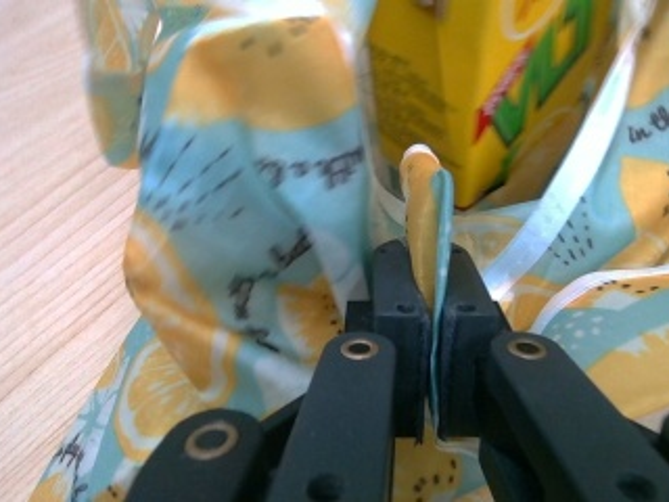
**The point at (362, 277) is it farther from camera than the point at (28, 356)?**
No

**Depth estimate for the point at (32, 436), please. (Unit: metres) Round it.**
Approx. 0.16 m

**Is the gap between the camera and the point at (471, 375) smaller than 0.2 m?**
Yes

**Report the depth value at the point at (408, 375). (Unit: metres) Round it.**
Approx. 0.08 m

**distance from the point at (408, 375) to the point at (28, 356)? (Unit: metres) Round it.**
Approx. 0.16 m

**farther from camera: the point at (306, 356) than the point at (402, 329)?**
Yes

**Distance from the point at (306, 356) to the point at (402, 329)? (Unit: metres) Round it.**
Approx. 0.03 m

